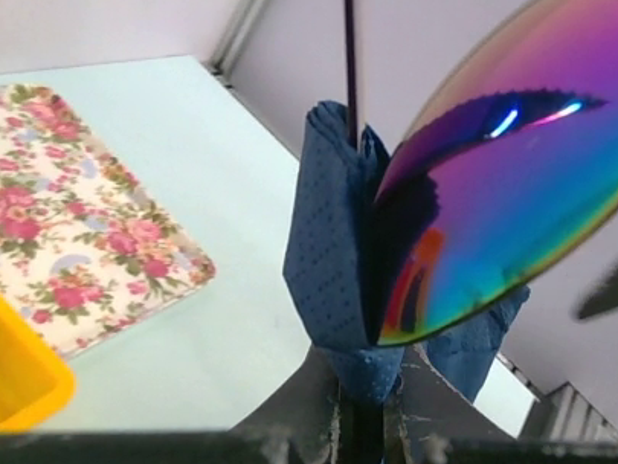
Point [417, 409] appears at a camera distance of 8.4 centimetres.
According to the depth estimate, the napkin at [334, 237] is 9.1 centimetres from the camera.
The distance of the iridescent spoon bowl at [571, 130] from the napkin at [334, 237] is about 3.8 centimetres.
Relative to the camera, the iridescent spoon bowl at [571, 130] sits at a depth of 6.8 centimetres.
